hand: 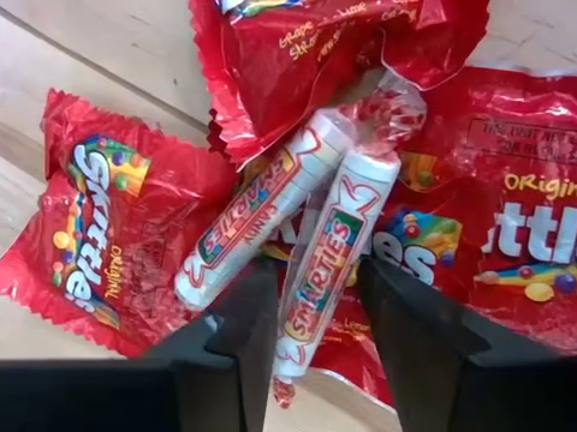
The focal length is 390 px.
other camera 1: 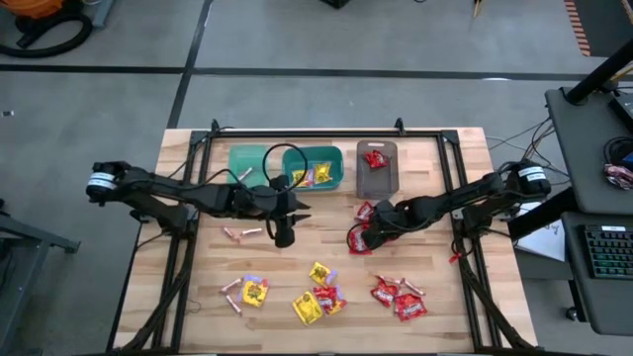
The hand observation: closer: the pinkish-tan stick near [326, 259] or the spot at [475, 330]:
the spot at [475, 330]
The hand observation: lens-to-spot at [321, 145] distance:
8.4 centimetres
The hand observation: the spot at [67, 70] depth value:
12.7 centimetres
